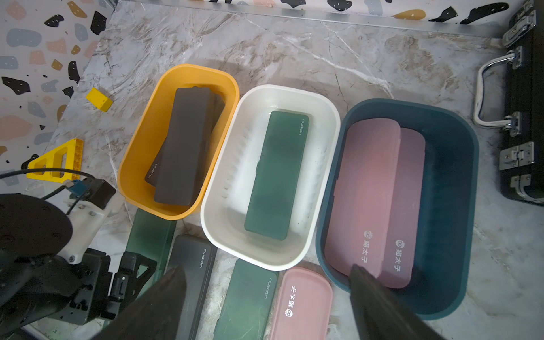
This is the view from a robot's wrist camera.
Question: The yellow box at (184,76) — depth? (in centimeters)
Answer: approx. 36.5 centimetres

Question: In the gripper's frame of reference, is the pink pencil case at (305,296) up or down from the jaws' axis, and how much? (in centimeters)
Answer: 18.9 centimetres down

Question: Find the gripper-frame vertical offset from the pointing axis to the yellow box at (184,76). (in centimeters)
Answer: 7.4 centimetres up

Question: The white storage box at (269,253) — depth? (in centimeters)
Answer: approx. 27.9 centimetres

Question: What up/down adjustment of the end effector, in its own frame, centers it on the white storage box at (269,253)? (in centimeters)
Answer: 13.9 centimetres down

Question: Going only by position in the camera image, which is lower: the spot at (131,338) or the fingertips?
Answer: the spot at (131,338)

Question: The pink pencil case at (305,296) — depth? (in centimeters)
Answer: approx. 27.6 centimetres

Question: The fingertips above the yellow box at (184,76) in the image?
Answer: no

